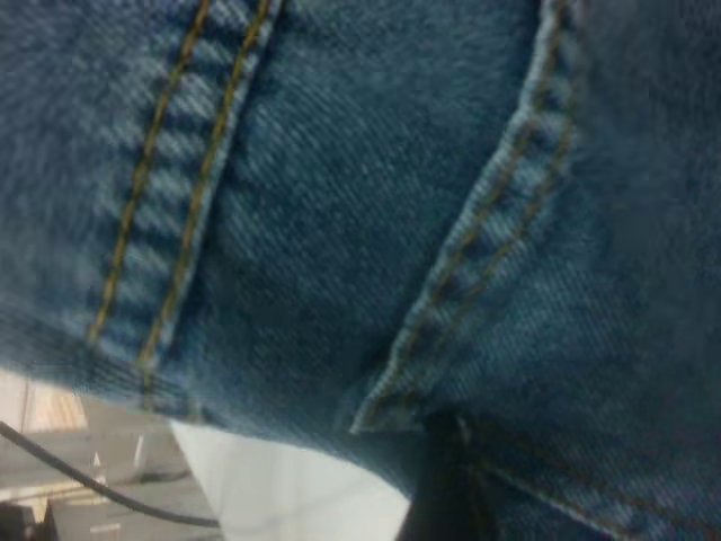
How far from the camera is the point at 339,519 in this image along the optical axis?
0.30 metres

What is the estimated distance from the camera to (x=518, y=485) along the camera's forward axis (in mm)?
100

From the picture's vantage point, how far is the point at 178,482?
144.0 centimetres

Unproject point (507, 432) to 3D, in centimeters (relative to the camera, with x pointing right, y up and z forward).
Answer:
(2.5, -2.5, 11.1)

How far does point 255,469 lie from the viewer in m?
0.37

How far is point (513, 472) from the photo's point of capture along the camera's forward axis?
10.3 centimetres

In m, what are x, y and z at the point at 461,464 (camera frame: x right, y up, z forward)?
(0.016, -0.028, 0.101)

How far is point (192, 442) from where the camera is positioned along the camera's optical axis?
437mm

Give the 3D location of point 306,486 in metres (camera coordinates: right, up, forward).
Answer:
(-0.022, -0.099, 0.324)

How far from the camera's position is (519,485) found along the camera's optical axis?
10.0cm

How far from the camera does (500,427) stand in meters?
0.11

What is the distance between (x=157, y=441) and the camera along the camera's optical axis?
1458 millimetres
